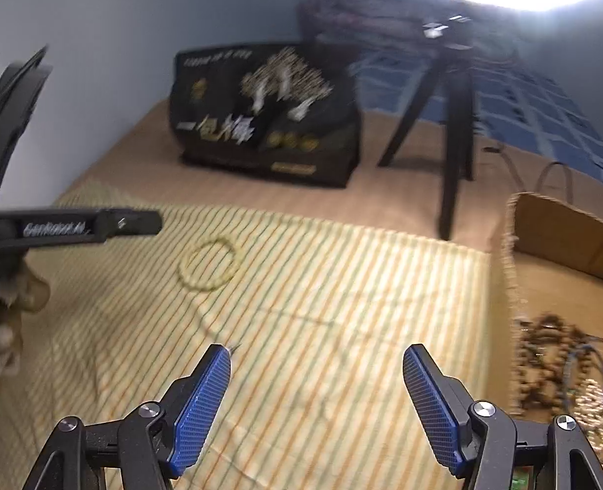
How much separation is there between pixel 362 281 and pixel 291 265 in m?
0.059

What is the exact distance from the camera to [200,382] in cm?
8.5

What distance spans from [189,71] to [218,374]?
0.350m

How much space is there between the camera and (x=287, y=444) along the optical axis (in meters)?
0.156

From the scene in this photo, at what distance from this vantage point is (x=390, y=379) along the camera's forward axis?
17.8cm

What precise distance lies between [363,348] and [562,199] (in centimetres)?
34.0

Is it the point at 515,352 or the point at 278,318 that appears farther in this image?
the point at 278,318

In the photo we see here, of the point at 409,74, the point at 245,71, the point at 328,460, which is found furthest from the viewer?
the point at 409,74

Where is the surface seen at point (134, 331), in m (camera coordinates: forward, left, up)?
(0.218, 0.140, -0.069)

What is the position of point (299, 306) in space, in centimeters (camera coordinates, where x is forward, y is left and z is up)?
(22.2, 0.2, -4.6)

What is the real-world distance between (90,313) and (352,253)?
0.250 meters

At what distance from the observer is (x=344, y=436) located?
0.156 metres

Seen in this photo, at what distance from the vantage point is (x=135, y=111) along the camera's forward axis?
1.628ft

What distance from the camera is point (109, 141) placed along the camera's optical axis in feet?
1.530

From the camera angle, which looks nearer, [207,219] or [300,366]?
[300,366]

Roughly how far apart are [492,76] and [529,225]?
80.4cm

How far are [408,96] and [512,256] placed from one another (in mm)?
432

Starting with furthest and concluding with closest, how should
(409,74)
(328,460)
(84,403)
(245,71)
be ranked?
(409,74) > (245,71) > (84,403) > (328,460)

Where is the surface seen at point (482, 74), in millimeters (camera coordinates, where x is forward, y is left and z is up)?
(694, -531, 529)

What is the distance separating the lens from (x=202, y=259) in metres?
0.263

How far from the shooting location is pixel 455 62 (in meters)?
0.196

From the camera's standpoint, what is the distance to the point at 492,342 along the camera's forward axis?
0.561 ft

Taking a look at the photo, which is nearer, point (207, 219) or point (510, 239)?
point (510, 239)
